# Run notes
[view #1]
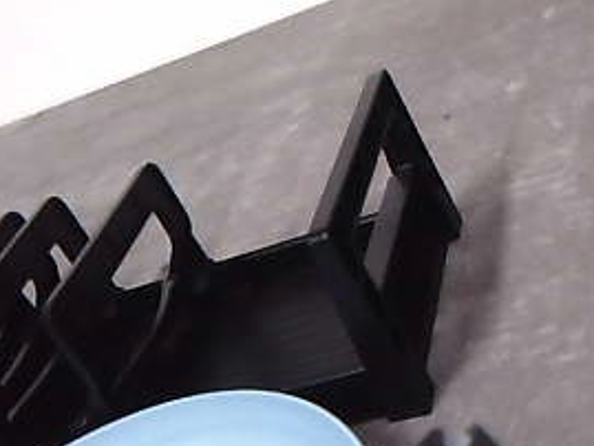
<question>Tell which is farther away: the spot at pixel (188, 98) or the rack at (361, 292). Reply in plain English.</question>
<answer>That's the spot at pixel (188, 98).</answer>
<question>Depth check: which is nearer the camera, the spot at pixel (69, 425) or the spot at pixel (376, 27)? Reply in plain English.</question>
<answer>That's the spot at pixel (69, 425).</answer>
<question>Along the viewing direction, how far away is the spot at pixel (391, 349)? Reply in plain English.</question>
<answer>Approximately 13.0 in.</answer>
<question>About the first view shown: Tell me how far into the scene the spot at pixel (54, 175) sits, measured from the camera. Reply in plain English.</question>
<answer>Around 30.1 in.</answer>
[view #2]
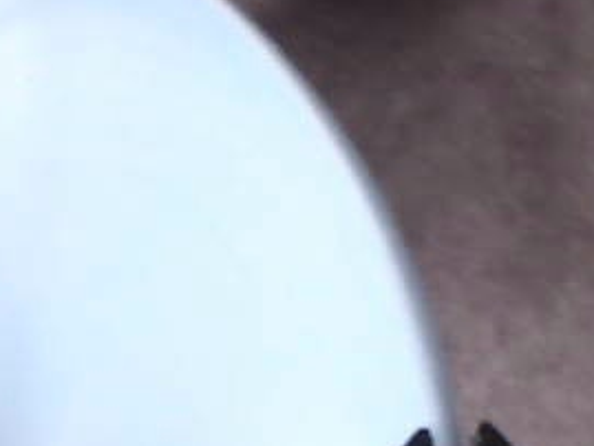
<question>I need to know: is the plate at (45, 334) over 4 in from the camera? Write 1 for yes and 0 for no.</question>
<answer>1</answer>
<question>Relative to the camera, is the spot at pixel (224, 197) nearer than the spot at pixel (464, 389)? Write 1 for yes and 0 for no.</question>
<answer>1</answer>
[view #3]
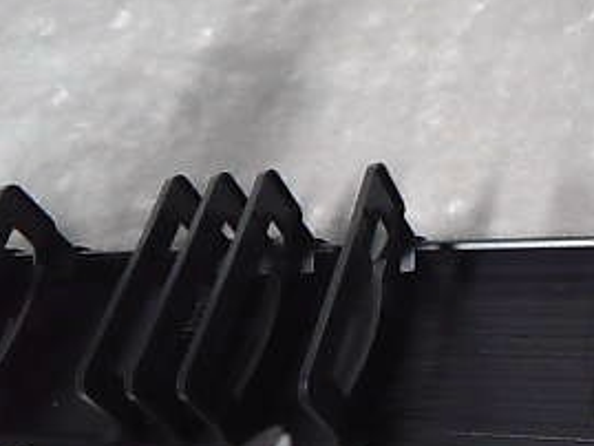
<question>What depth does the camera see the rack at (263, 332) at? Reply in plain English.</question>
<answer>16.5 in.</answer>
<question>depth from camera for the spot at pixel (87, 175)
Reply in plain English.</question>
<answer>That's 24.1 in.</answer>
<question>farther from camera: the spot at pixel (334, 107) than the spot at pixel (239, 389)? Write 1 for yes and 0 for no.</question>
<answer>1</answer>
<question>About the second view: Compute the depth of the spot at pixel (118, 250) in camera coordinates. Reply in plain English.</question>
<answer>Approximately 7.9 in.</answer>
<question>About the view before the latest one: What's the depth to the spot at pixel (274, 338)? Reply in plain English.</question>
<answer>It's about 7.0 in away.</answer>
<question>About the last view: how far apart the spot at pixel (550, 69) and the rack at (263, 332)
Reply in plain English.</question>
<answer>About 8.0 in, straight-line.</answer>
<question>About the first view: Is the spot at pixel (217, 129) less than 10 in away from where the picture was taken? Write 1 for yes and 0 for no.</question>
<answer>0</answer>
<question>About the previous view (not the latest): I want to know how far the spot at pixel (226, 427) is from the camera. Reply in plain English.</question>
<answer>Depth: 7.3 in.</answer>
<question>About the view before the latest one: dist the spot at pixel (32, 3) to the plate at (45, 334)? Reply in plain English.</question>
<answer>Roughly 2.6 in.</answer>
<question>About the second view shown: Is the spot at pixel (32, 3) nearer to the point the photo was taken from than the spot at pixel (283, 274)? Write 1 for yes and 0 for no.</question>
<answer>0</answer>
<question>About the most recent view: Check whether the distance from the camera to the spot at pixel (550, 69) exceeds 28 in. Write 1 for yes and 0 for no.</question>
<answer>0</answer>
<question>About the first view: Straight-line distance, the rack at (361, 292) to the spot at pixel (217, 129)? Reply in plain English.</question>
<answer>The distance is about 15.1 in.</answer>
